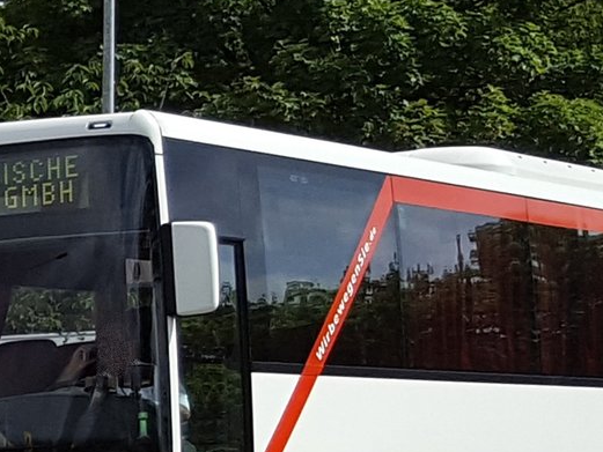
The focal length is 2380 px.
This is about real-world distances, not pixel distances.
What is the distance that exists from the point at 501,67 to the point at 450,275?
2248cm

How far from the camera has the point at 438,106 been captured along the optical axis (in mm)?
37252

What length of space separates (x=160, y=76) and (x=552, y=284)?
20775 millimetres

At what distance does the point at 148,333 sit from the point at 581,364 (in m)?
5.43

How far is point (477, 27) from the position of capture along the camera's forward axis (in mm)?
37611

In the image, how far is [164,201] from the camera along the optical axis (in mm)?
12348

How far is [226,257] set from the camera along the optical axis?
12959 millimetres

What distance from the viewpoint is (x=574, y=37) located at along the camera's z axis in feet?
133

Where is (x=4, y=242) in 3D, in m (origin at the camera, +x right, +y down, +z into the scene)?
(-1.56, 0.08, 12.47)

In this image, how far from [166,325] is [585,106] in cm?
2579

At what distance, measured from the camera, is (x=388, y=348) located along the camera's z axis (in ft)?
47.0

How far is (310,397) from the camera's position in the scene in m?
13.4

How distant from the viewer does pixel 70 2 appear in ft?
125

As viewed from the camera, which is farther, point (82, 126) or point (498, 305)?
point (498, 305)

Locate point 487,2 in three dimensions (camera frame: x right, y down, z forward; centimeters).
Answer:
(300, -360, 3870)

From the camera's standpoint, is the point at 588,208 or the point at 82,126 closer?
the point at 82,126

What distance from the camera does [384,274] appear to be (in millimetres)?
14422

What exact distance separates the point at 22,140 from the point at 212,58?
25990 mm

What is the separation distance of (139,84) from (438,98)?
15.8 feet

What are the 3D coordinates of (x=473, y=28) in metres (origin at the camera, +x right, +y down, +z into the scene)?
(2.70, -3.10, 37.61)
